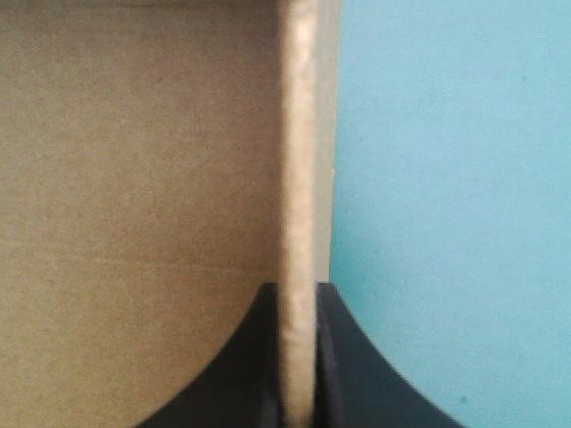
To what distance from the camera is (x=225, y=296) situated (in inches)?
6.97

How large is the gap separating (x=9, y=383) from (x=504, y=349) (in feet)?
0.746

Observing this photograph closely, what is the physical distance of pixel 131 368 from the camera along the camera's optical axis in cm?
18.1

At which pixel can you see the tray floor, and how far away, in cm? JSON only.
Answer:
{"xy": [121, 170], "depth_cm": 16.6}

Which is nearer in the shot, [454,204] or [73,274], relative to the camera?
[73,274]

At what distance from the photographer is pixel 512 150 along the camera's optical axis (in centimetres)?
26.3

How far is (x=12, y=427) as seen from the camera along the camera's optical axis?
18.8 centimetres

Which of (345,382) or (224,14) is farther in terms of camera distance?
(224,14)

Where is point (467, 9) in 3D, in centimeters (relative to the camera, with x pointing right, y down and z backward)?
(9.5, -10.7, -25.9)

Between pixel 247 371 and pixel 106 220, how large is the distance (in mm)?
105

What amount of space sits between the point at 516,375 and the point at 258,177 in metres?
0.190

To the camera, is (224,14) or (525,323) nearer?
(224,14)

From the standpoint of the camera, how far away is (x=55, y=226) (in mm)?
171

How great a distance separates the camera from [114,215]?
170mm

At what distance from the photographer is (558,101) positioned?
260 millimetres

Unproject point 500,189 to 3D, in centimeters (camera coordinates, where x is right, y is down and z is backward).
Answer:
(11.2, -1.3, -26.4)

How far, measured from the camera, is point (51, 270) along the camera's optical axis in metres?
0.174
